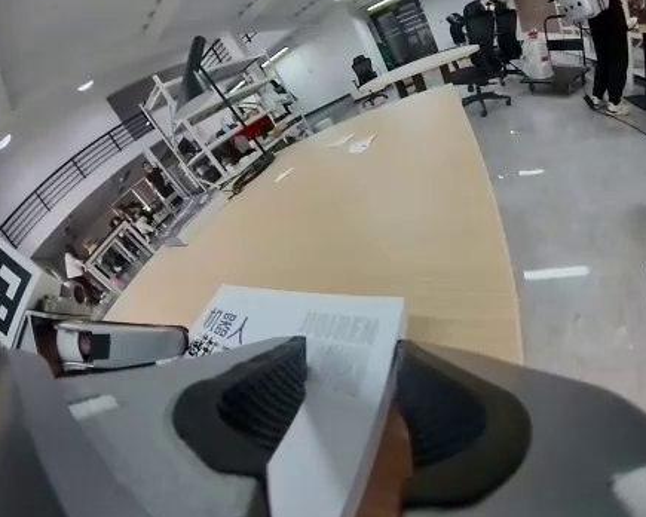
the surface at (532, 300) distance from lens: 631 millimetres
estimated depth of the surface at (276, 98): 2911 millimetres
depth reading for the surface at (452, 280): 128 millimetres
the surface at (355, 146) z distance from camera: 395 millimetres
lens-to-surface at (505, 80) distance: 2034 millimetres
